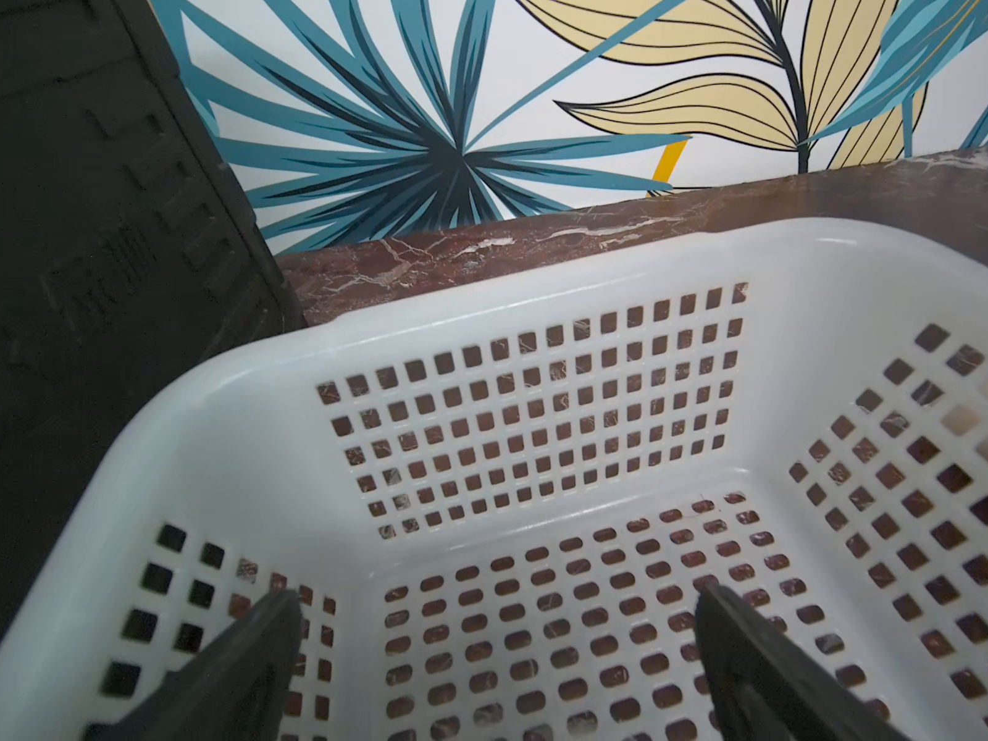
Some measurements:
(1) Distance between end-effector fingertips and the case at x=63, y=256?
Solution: 0.165 m
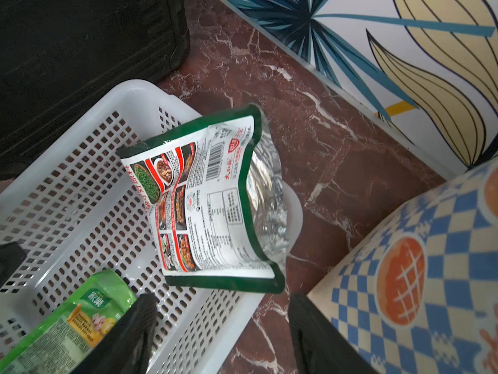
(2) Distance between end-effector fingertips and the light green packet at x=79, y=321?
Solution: 0.249 m
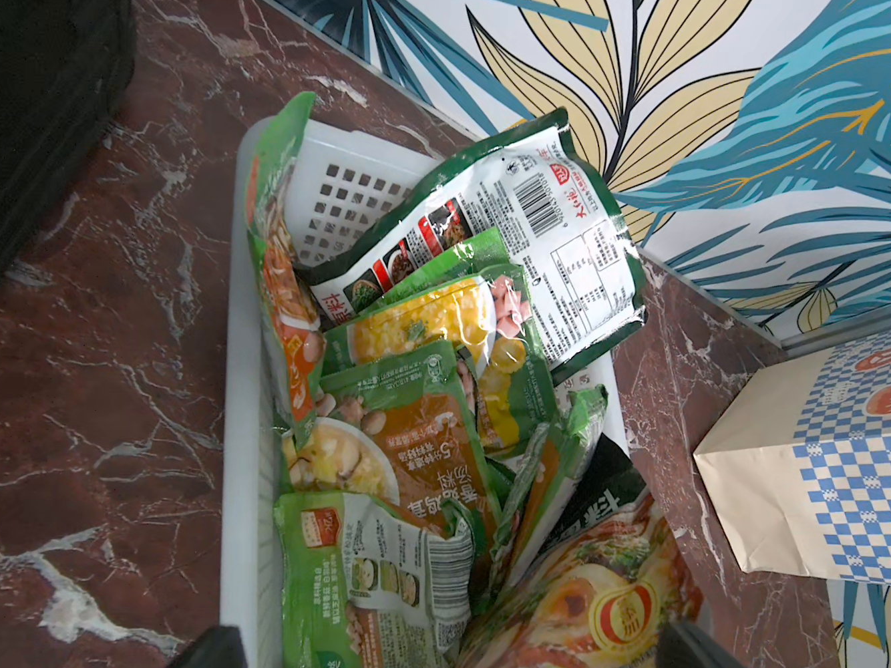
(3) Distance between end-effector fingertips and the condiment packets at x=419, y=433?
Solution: 0.183 m
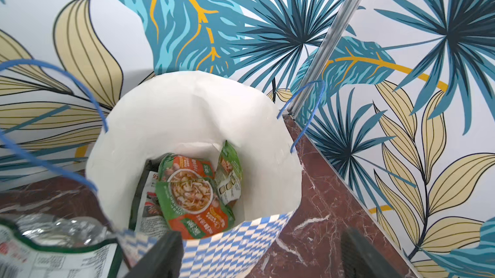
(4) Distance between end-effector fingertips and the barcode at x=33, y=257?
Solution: 0.319 m
